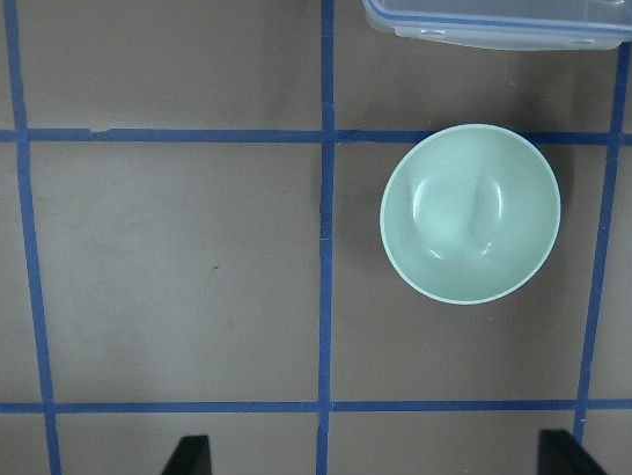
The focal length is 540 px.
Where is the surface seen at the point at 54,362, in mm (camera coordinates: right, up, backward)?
(-227, -109, -473)

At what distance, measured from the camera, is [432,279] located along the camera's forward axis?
0.429m

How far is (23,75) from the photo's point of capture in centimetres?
42.9

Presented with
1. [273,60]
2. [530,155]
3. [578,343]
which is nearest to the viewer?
[530,155]

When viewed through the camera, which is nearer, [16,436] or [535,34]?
[535,34]

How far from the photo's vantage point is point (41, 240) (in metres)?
0.453

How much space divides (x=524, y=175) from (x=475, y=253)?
3.01 inches

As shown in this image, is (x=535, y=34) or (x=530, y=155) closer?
(x=535, y=34)

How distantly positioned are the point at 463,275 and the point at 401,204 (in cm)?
7.8

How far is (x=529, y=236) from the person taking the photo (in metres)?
0.419

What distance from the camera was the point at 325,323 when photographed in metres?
0.468

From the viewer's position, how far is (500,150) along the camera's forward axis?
16.27 inches

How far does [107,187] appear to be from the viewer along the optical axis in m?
0.445

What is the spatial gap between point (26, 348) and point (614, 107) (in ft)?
1.757

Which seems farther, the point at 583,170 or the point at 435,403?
the point at 435,403

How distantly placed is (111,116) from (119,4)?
0.085 m

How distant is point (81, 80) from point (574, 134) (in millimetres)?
399

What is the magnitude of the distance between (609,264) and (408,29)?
10.73 inches

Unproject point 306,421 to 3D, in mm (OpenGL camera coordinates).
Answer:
(-9, -166, -484)

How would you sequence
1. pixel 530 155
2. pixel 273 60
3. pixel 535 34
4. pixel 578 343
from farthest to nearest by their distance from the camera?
1. pixel 578 343
2. pixel 273 60
3. pixel 530 155
4. pixel 535 34

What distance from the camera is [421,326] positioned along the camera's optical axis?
1.540ft

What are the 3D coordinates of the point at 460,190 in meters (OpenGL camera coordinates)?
(0.120, 0.039, -0.445)

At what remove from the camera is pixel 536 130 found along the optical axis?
44.0 cm
